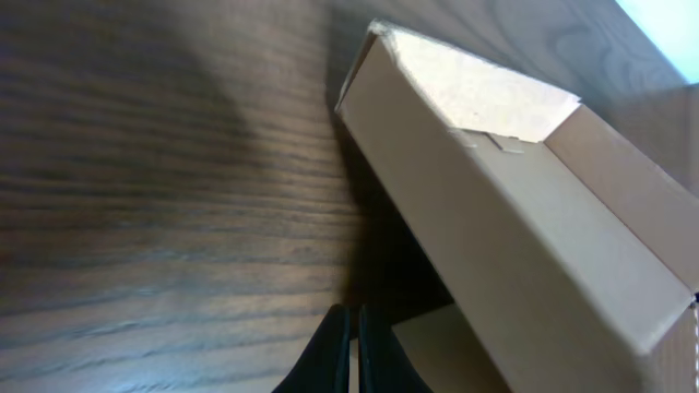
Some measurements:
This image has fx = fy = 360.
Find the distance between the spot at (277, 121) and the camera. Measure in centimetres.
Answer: 14.6
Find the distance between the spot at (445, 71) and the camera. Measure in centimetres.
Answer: 17.0
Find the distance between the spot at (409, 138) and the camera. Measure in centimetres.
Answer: 12.2
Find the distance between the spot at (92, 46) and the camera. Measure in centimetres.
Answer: 10.6
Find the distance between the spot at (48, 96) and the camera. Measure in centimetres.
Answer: 10.0
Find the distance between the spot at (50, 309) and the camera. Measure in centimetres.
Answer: 10.0
